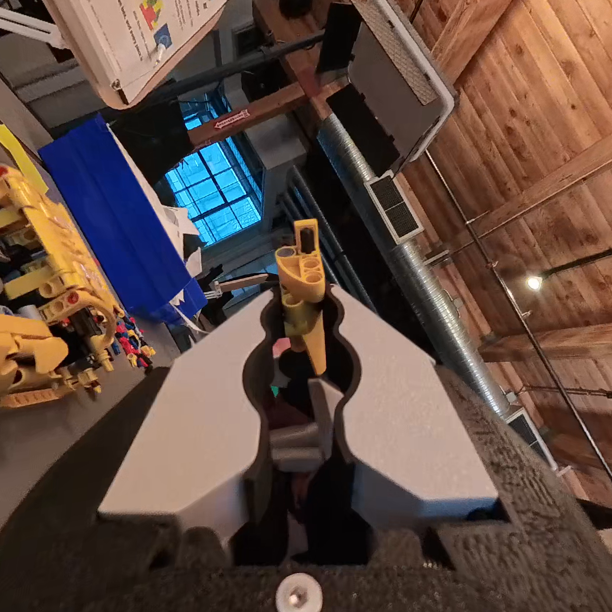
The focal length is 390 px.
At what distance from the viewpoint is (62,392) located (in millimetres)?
233

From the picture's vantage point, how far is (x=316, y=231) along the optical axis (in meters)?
0.138

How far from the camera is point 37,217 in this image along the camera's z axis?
181mm

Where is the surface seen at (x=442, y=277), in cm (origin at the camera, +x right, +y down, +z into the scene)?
(164.2, -31.6, 465.8)

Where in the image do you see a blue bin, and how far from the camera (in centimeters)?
(120, 224), 56.5 centimeters

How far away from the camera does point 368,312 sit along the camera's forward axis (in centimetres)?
11.6

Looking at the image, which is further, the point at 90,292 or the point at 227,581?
the point at 90,292

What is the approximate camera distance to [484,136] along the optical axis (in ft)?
11.154

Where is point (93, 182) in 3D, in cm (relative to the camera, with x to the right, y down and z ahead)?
(-30.0, -17.3, 56.9)

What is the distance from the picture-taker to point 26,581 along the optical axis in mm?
53

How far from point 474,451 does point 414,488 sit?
1.5 centimetres

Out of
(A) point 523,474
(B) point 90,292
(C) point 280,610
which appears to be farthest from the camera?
(B) point 90,292

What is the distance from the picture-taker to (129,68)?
476mm

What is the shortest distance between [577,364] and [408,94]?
371.5 centimetres

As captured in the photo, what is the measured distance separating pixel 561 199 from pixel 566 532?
3581 mm

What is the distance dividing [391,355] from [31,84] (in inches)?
195.09

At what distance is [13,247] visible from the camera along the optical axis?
181 mm
